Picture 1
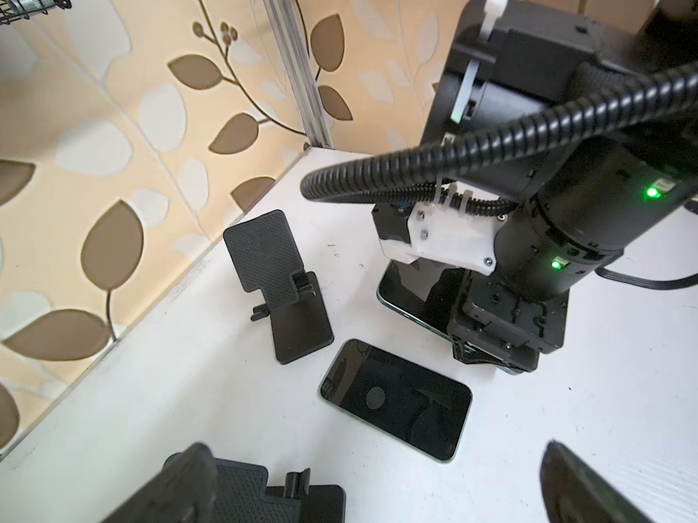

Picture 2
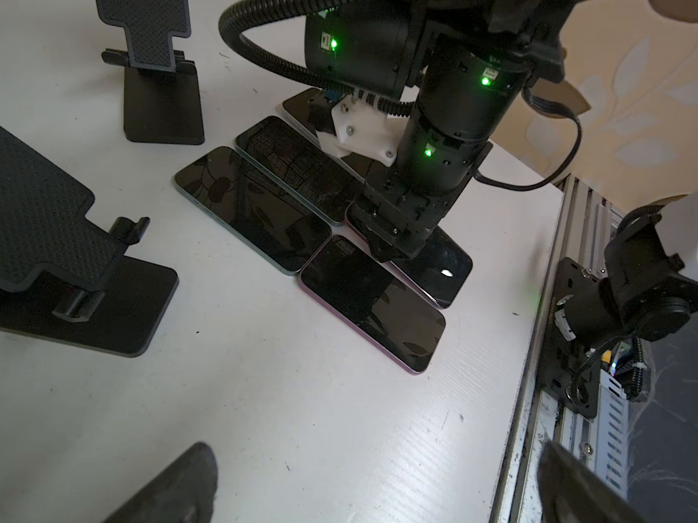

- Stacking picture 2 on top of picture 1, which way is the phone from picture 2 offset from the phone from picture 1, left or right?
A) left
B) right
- A)
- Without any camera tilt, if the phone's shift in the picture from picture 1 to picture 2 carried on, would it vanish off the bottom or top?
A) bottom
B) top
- B)
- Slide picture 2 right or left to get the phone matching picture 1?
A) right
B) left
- A)
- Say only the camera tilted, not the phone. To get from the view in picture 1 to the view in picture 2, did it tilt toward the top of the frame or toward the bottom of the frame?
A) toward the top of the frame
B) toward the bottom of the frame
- B)
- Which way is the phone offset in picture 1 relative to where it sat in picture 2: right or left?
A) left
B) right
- B)
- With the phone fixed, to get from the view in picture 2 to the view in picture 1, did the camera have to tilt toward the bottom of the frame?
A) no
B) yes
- A)
